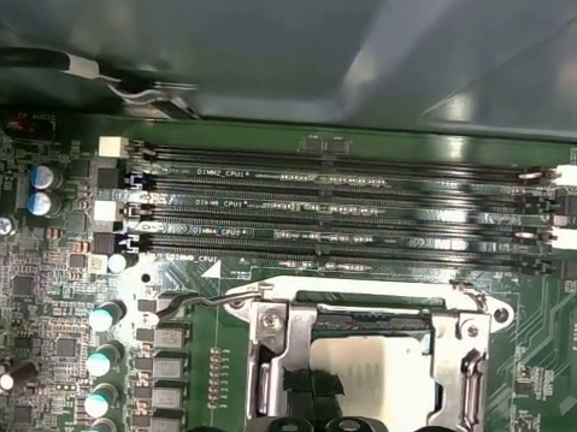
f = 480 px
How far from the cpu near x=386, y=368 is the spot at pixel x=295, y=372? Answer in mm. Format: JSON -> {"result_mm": 31}
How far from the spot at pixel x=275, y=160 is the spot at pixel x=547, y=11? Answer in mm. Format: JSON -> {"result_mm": 105}
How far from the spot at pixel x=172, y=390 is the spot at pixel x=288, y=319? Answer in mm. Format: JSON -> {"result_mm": 47}
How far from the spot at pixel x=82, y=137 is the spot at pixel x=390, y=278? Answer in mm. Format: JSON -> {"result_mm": 121}
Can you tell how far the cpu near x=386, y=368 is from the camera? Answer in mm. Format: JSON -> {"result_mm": 166}
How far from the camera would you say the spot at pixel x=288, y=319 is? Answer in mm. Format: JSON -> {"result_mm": 166}
